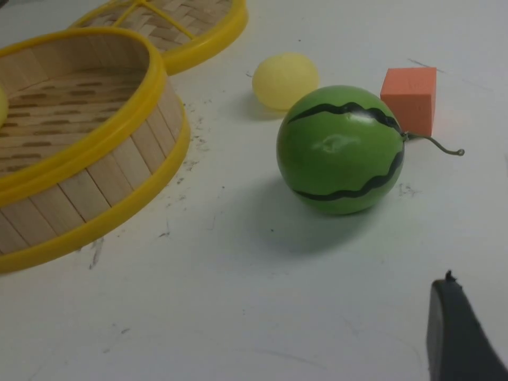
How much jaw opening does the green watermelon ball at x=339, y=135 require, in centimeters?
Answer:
7.1 centimeters.
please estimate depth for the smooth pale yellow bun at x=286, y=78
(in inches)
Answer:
14.9 inches.
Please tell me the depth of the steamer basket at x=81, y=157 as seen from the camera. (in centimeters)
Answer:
29.5 centimeters.
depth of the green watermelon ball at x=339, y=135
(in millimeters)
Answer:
255 millimeters.
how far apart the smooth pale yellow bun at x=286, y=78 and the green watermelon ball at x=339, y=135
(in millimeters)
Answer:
143 millimeters.
